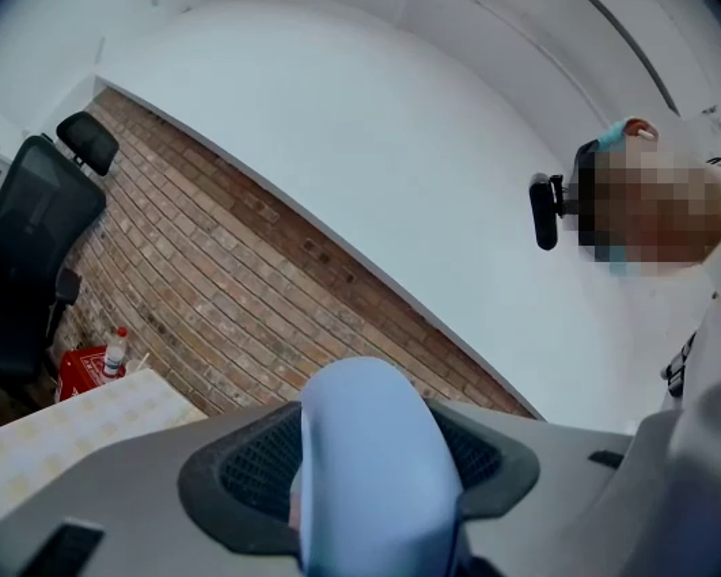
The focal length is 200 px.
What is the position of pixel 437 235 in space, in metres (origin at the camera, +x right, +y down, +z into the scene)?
(0.312, -0.218, 0.794)

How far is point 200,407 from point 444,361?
110.9cm

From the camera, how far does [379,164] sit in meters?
0.779

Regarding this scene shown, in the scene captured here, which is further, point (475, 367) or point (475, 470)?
point (475, 367)

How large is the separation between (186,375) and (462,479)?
3.235 ft

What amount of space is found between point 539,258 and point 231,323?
1.530 metres

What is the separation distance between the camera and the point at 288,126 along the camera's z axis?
725 mm

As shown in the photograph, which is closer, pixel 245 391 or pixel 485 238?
pixel 245 391

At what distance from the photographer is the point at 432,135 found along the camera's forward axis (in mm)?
860

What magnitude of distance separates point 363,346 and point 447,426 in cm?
76.3

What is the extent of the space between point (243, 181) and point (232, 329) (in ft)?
2.136

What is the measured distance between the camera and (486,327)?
0.806 meters

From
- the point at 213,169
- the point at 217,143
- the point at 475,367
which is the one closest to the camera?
the point at 217,143

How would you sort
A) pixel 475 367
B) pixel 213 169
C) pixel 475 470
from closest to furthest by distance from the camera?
pixel 475 470 < pixel 213 169 < pixel 475 367

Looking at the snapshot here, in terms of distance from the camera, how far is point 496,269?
840 mm

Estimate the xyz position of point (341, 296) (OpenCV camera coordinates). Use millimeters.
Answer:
(-78, 33, 837)

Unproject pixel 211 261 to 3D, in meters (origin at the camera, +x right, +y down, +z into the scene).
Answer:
(-0.609, -0.119, 0.735)

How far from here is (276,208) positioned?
827 millimetres

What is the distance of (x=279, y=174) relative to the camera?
2.267 ft

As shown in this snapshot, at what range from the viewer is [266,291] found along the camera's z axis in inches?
30.36

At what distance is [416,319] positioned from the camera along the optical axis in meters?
0.899

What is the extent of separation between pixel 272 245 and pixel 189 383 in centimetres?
67.1

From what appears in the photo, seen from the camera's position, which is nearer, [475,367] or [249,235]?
[249,235]
